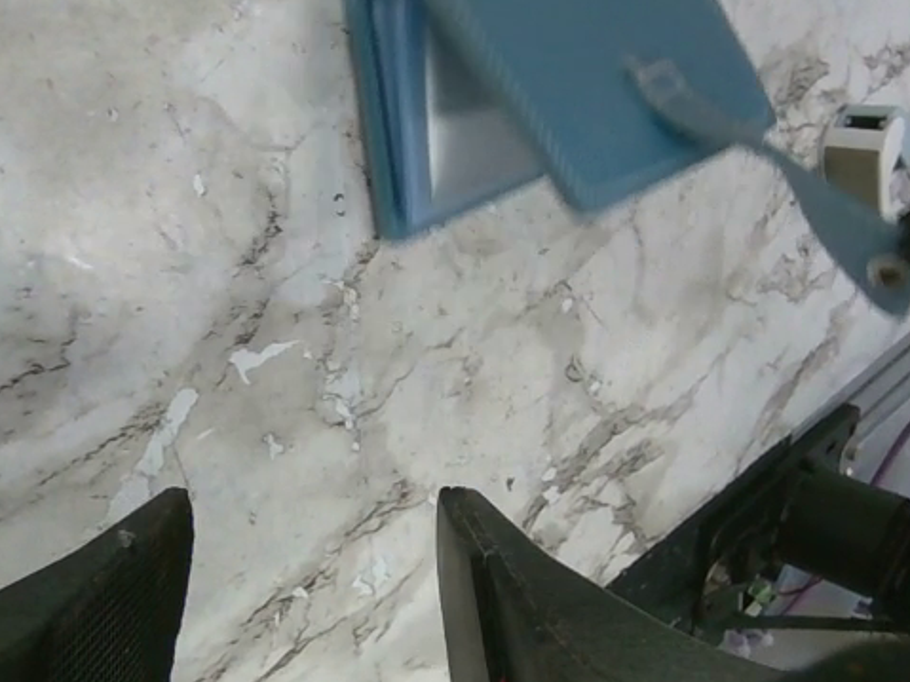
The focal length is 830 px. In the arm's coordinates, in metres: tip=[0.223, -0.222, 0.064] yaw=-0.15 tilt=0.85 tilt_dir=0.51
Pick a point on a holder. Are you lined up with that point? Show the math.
Holder: at (548, 40)
Spot straight below the gripper: (157, 413)
Error right in the picture ≈ 0.075 m
Error up in the picture ≈ 0.078 m
Picture right, in the arm's axes = (cos(yaw), sin(yaw)) = (cos(-0.15), sin(-0.15)) = (0.989, -0.149)
Picture up, in the arm's axes = (-sin(yaw), cos(yaw)) = (0.149, 0.989)
Move = error right × picture right + error up × picture up = 0.075 × (0.989, -0.149) + 0.078 × (0.149, 0.989) = (0.086, 0.066) m
New position = tip + move = (0.223, -0.222) + (0.086, 0.066) = (0.309, -0.156) m
Distance to move = √(0.086² + 0.066²) = 0.108 m
Lined up (within 0.02 m)? 0.108 ≥ 0.02, so no
